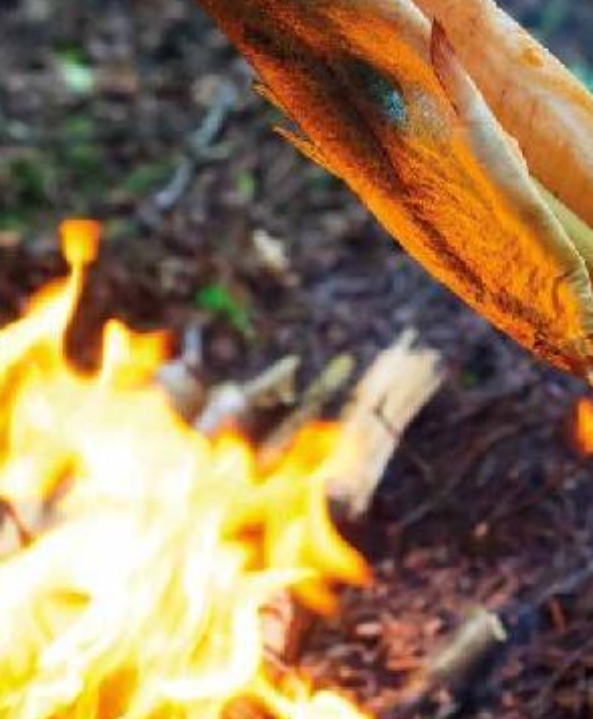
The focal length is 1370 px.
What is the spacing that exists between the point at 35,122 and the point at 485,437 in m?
2.53

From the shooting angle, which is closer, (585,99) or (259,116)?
(585,99)

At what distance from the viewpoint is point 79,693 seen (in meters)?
2.44

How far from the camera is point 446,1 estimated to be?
1874 mm

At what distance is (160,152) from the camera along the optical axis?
5.17m

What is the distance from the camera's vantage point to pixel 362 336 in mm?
4154

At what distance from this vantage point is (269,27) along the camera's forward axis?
173 centimetres

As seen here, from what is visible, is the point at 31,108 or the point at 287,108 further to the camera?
the point at 31,108

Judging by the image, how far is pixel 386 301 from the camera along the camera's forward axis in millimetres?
4299

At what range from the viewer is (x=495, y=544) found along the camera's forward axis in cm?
332

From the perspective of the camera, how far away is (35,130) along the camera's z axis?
17.2ft

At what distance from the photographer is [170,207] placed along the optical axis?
15.8 feet

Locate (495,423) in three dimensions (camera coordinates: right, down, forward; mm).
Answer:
(533, 170, 3675)

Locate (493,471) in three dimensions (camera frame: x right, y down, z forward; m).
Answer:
(0.50, 0.29, 3.52)

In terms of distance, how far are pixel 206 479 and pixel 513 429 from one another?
988 mm

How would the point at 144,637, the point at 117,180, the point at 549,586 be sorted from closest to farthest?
the point at 144,637, the point at 549,586, the point at 117,180

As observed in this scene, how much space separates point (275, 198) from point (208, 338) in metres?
0.85

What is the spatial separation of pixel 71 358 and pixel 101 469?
44.4 inches

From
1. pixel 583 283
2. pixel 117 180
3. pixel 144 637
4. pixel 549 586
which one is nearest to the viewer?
pixel 583 283

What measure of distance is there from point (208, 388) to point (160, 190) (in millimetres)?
1180

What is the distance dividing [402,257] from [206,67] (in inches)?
65.3

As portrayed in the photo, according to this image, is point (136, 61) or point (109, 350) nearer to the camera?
point (109, 350)

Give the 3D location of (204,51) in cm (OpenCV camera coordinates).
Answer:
(-40, -132, 583)
